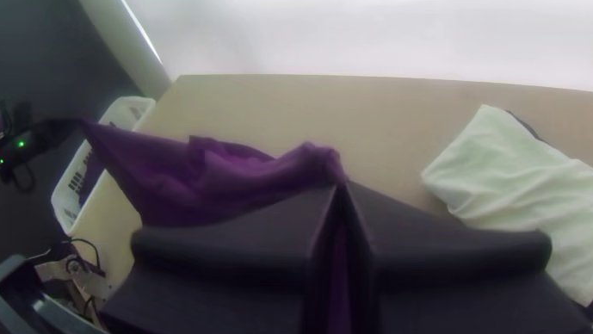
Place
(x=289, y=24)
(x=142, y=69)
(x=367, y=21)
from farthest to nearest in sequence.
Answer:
(x=142, y=69) > (x=289, y=24) > (x=367, y=21)

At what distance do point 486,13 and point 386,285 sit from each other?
0.630 m

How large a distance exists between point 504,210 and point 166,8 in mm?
1134

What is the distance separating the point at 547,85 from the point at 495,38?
0.192 metres

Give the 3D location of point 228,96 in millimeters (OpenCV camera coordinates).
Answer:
(-183, -179, 754)

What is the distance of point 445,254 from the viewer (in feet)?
0.125

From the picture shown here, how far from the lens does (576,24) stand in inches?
13.34

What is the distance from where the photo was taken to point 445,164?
1.228ft

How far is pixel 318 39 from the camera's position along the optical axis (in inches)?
28.14

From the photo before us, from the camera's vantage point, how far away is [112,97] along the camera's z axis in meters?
1.578

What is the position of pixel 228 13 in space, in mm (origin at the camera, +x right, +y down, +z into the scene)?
(-218, -443, 780)

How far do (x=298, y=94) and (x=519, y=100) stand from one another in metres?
0.468

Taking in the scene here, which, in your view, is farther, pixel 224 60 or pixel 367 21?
pixel 224 60

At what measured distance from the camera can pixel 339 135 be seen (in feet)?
1.775

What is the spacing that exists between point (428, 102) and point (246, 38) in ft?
1.941

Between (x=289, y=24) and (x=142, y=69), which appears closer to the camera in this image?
(x=289, y=24)

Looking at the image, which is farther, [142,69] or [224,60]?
[142,69]

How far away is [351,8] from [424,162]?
39.5 cm

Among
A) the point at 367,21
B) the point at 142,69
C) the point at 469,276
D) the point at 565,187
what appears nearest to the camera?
the point at 469,276

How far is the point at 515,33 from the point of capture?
442mm

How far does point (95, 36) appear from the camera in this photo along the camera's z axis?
1.365 metres

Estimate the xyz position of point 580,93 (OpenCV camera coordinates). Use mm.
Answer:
(534, -112, 354)

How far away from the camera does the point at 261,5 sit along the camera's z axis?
0.703 meters
